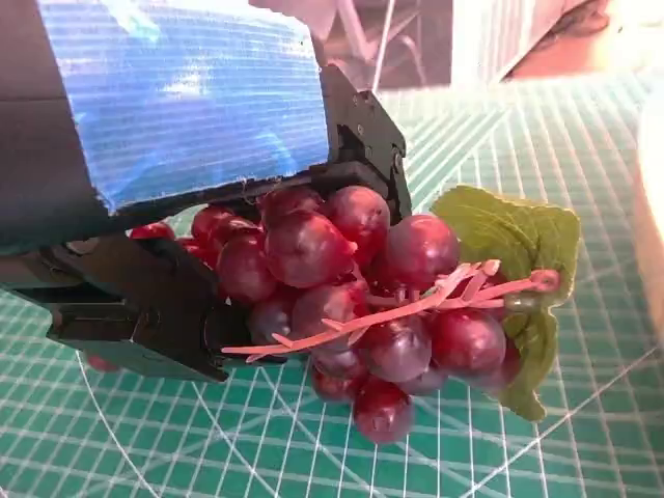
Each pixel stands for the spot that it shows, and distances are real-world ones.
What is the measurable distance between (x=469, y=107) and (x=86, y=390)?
26.6cm

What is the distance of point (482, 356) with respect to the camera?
8.2 cm

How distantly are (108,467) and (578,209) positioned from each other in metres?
0.213

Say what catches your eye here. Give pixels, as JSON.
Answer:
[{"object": "grapes", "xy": [354, 301]}]

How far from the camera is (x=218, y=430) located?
0.138 meters

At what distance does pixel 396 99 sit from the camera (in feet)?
0.988

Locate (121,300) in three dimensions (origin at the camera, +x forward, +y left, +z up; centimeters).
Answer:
(7.4, 3.8, -0.9)

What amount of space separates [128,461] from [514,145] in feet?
0.768

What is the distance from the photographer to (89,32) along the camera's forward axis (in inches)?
1.79

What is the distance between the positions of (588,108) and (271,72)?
25.0 centimetres

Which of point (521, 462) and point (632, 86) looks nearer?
point (521, 462)

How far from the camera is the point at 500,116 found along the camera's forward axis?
25.5 cm

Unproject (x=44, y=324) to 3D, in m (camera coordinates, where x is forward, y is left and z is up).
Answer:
(0.190, 0.135, -0.034)

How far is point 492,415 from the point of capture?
0.408 ft

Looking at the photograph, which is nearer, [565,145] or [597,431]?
[597,431]

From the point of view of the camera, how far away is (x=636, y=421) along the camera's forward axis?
0.379 feet

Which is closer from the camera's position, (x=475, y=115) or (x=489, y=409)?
(x=489, y=409)

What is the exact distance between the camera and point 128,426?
0.475 ft
